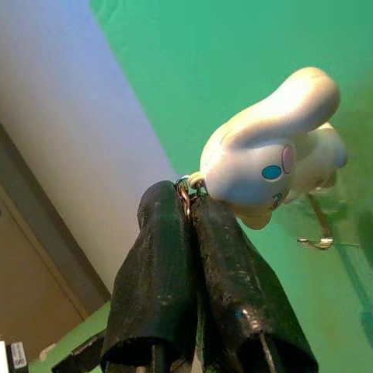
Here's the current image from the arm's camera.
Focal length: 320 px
The real-world width of the white cartoon charm at (270, 154) is close to 38 mm.
Comparing the white cartoon charm at (270, 154) with the small wall hook at (324, 243), the nearer to the camera is the white cartoon charm.
